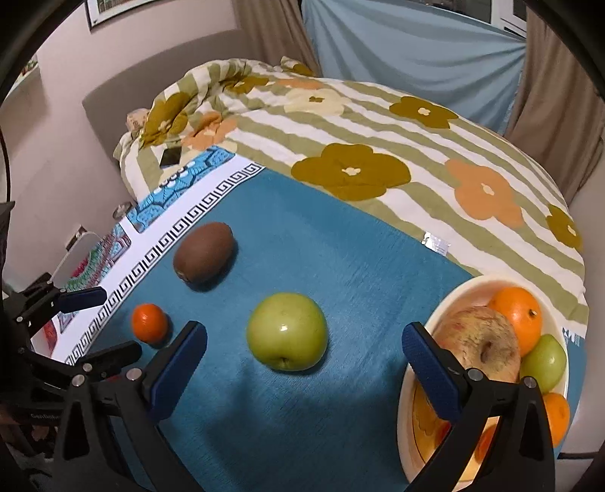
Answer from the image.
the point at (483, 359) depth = 92mm
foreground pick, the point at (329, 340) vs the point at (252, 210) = the point at (329, 340)
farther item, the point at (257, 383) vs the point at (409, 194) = the point at (409, 194)
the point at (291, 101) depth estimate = 789mm
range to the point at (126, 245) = 244mm
